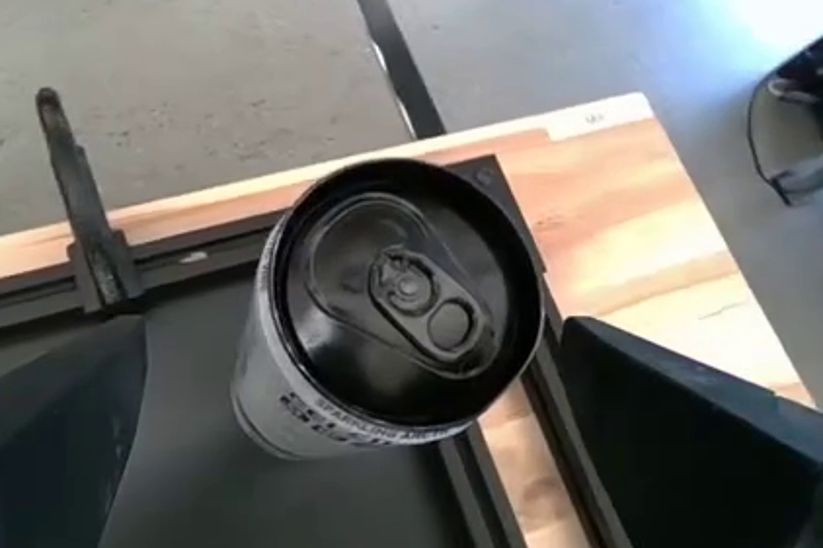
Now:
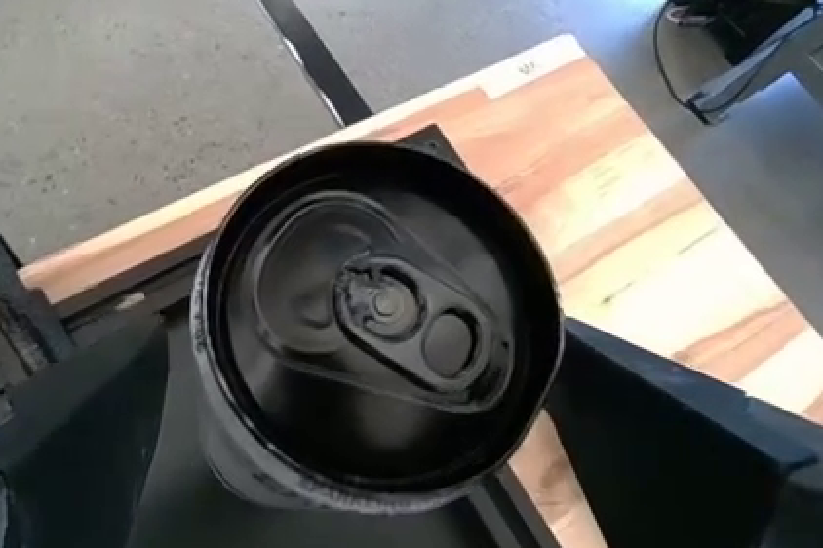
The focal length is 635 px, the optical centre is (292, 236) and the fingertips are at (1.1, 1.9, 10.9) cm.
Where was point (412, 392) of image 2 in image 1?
[414, 355]
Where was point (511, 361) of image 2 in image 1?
[497, 348]
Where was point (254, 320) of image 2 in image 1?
[307, 278]
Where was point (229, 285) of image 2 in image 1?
[293, 248]
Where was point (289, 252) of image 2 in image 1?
[342, 234]
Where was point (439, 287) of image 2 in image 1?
[451, 282]
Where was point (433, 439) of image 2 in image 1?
[422, 393]
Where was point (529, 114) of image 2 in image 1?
[585, 161]
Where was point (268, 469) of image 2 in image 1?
[297, 387]
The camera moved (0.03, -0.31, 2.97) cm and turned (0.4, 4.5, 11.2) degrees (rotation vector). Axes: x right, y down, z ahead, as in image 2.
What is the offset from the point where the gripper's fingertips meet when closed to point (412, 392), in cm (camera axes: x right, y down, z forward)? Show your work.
Match in image 1: (414, 355)
Lens distortion: small
Without the rotation = (414, 355) rotated by (-0.4, -4.5, -11.2) degrees = (384, 337)
Disparity in y = 337 - 392 = -55 px
Pixels from centre = 337 - 236 = 101 px
Depth = (focal length * move down - pixels from centre * move ahead) / disparity = (635 * (-0.31) - 101 * 2.97) / (-55) = (-196.85 - 299.97) / (-55) = -496.82 / (-55) = 9.0 cm
Right of the camera = (x - centre x) * depth / focal length = (412 - 292) * 9.0 / 635 = 1.7 cm
Down from the camera = (y - centre y) * depth / focal length = (392 - 236) * 9.0 / 635 = 2.2 cm
From the fingertips = (right, down, depth) - fingertips = (1.7, 2.2, 9.0) - (1.1, 1.9, 10.9) = (0.6, 0.3, -1.9) cm
Would the fingertips close on that exact spot? yes
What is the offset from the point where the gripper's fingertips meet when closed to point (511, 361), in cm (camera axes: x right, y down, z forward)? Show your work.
Match in image 1: (497, 348)
Lens distortion: small
Without the rotation = (497, 348) rotated by (-0.4, -4.5, -11.2) degrees = (461, 314)
Disparity in x = 461 - 511 = -50 px
Pixels from centre = 461 - 292 = 169 px
Depth = (focal length * move right - pixels from centre * move ahead) / disparity = (635 * 0.03 - 169 * 2.97) / (-50) = (19.05 - 501.93) / (-50) = -482.88 / (-50) = 9.7 cm
Right of the camera = (x - centre x) * depth / focal length = (511 - 292) * 9.7 / 635 = 3.3 cm
Down from the camera = (y - centre y) * depth / focal length = (361 - 236) * 9.7 / 635 = 1.9 cm
From the fingertips = (right, down, depth) - fingertips = (3.3, 1.9, 9.7) - (1.1, 1.9, 10.9) = (2.2, 0.0, -1.2) cm
Would the fingertips close on that exact spot? maybe
